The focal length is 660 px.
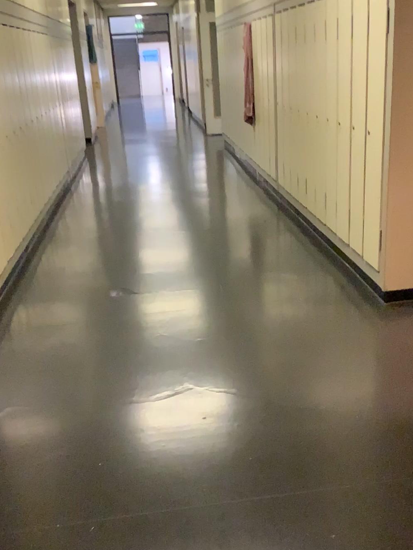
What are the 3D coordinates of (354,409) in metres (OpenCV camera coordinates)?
(0.63, 0.58, 2.80)

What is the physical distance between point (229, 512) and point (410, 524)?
595mm

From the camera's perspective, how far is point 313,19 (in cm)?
485

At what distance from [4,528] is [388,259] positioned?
256 centimetres

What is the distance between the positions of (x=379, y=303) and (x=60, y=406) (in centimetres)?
198

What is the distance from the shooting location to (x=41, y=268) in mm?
5016

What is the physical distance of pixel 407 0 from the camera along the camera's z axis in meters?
3.40

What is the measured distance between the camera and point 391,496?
222 cm

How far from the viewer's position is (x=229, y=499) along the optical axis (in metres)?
2.28

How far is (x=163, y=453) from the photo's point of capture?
2.59 metres

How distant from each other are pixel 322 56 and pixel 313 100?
1.22 ft

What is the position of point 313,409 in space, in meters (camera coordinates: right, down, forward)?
(0.46, 0.58, 2.83)

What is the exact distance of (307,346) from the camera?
3435 millimetres

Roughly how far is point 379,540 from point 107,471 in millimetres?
1032

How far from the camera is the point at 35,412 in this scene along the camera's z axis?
2982mm

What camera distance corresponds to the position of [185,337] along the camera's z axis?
3.66 metres

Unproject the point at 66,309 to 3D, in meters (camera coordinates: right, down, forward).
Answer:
(-0.88, 0.22, 4.20)
